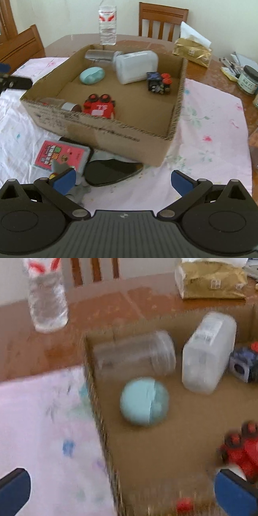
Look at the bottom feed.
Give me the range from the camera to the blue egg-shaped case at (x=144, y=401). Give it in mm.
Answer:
About 299mm
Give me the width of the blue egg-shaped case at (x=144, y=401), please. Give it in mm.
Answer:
About 50mm
